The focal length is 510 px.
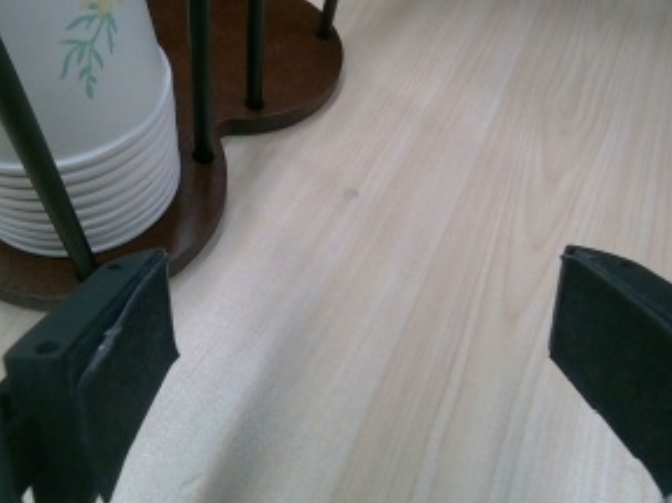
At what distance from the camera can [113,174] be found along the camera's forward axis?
0.474 ft

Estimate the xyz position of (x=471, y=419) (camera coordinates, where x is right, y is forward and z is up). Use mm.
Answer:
(46, 175, -57)

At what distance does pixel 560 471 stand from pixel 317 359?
3.47 inches

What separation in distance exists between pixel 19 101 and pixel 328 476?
0.131 meters

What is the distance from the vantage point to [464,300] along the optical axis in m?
0.200

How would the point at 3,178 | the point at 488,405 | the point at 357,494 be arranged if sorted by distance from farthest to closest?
the point at 488,405 → the point at 357,494 → the point at 3,178

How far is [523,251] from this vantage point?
0.714 ft

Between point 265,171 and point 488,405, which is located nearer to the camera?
point 488,405

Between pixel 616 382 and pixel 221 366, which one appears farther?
pixel 221 366

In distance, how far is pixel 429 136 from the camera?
244 mm

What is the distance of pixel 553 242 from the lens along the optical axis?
224mm

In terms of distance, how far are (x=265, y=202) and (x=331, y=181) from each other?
0.102ft

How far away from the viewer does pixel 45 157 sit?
0.110 meters

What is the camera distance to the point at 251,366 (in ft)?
0.559

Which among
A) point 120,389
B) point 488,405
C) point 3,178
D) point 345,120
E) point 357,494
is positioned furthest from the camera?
point 345,120

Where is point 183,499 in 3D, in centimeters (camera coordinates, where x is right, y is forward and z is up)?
(-4.4, 14.6, -7.2)

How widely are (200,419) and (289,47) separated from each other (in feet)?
0.578

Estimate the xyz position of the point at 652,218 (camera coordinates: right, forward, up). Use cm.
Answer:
(14.8, 24.3, 1.6)

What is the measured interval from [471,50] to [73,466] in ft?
0.942

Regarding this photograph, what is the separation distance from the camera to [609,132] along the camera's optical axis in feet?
0.892

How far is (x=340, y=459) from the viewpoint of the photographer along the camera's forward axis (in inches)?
6.30

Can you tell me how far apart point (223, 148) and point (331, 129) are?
55mm

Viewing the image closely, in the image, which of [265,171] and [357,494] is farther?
[265,171]
